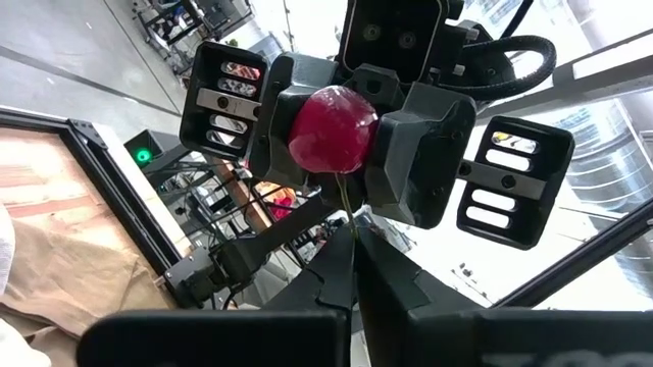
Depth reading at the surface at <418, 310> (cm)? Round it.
6 centimeters
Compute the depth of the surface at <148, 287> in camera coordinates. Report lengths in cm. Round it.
55 centimeters
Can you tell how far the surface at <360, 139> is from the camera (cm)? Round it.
9 centimeters
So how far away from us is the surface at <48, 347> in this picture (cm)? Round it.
35 centimeters
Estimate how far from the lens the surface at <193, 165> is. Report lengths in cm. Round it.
212 centimeters
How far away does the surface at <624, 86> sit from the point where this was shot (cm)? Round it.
114 centimeters
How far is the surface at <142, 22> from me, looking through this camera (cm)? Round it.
507 centimeters
